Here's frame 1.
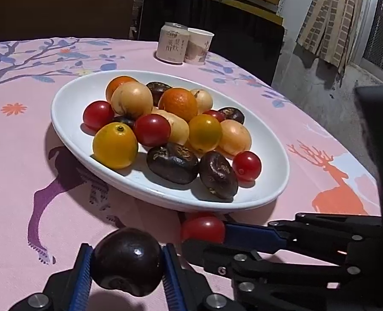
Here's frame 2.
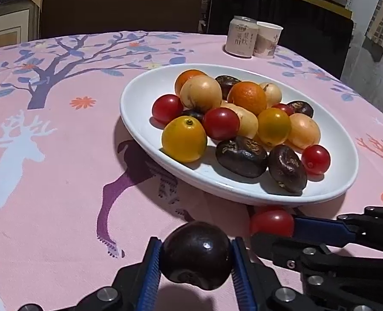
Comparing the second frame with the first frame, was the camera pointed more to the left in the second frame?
yes

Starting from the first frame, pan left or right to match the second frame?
left

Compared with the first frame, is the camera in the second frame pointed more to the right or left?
left

